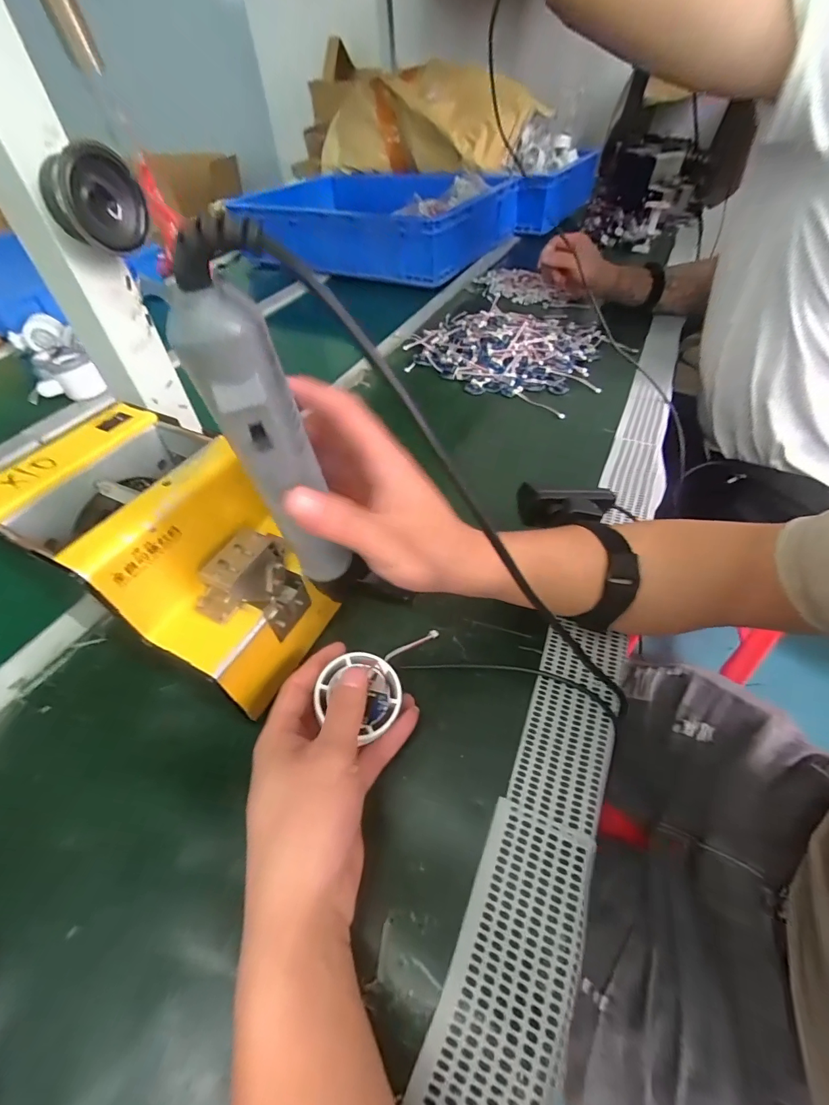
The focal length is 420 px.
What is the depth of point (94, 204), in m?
0.253
